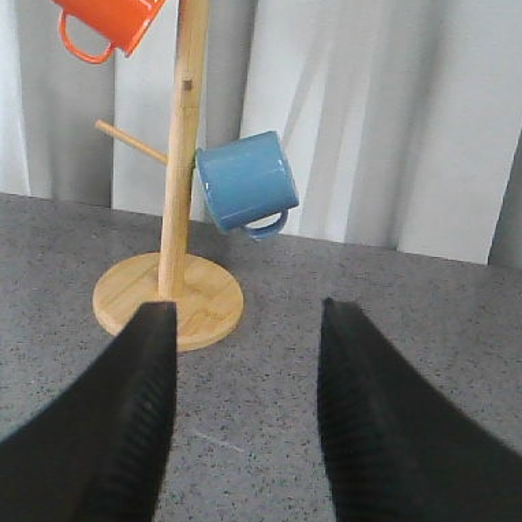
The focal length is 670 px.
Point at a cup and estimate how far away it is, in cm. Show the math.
Pixel: (246, 179)
Edges: (207, 200), (291, 176)
Span in pixels = √((291 − 207)² + (200 − 176)²) = 87 px
Real span ≈ 6.9 cm
Distance from the camera = focal length × real span / span in pixels = 670 × 6.9 / 87 = 53.1 cm
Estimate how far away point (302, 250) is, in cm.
71.0
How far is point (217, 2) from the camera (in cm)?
64.9
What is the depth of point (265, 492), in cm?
44.1
